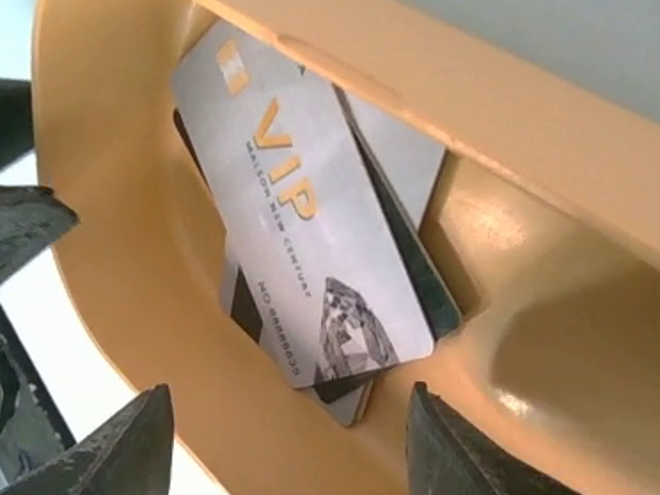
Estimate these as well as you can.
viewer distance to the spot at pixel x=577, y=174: 92mm
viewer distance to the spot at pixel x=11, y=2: 273mm
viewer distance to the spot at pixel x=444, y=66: 115mm
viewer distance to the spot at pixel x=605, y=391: 132mm
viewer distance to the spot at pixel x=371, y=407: 177mm
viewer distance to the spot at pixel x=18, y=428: 409mm
